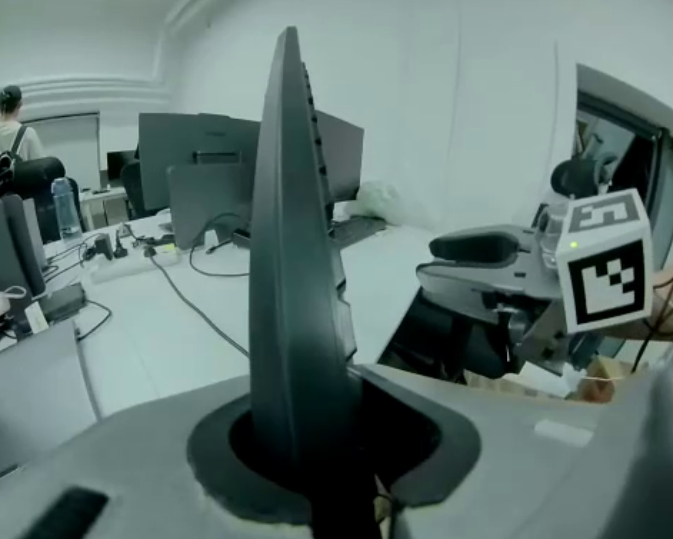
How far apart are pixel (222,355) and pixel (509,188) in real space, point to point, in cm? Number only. 130.6
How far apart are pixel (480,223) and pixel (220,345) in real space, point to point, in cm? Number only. 122.2
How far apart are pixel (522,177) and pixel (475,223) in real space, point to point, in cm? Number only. 33.9
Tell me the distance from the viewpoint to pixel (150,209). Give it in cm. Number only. 59.2
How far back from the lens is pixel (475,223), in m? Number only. 1.017
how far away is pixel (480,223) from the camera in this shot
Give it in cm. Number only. 100.1
